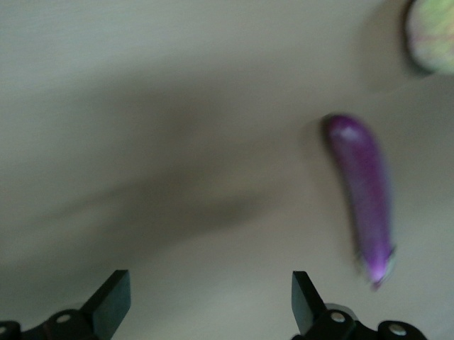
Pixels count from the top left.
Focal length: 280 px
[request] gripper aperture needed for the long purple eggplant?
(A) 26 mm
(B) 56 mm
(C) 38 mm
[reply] C
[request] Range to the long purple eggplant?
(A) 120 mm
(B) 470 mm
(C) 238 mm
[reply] C
